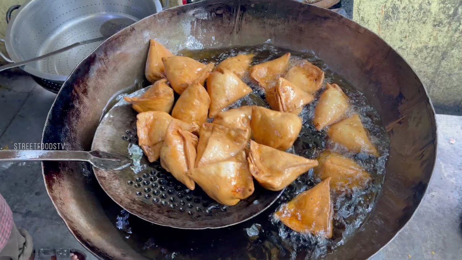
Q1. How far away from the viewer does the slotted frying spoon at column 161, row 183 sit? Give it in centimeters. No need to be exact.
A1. Roughly 48 cm.

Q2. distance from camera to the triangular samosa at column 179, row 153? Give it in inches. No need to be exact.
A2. It's about 18 in away.

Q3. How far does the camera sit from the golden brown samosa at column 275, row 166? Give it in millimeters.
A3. The depth is 455 mm.

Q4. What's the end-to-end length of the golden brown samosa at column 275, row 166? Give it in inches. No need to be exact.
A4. 3 in or so.

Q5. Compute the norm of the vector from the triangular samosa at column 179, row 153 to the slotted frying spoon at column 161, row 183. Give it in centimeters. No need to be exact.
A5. The distance is about 5 cm.

